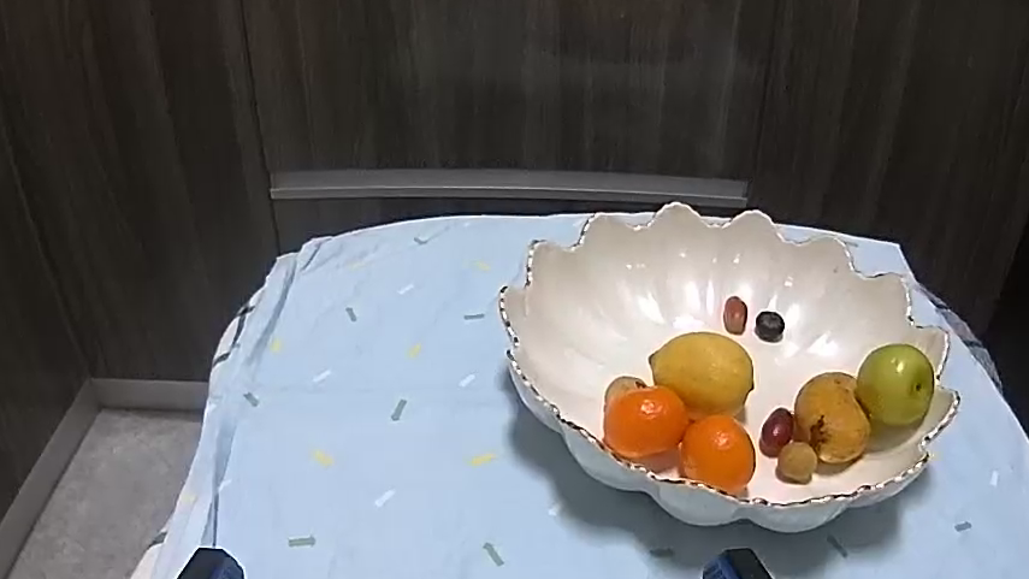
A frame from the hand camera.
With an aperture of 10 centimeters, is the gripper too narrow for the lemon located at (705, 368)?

no

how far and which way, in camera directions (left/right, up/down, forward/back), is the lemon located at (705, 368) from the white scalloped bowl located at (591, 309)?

right: 5.1 centimeters, then down: 4.0 centimeters, then back: 9.4 centimeters

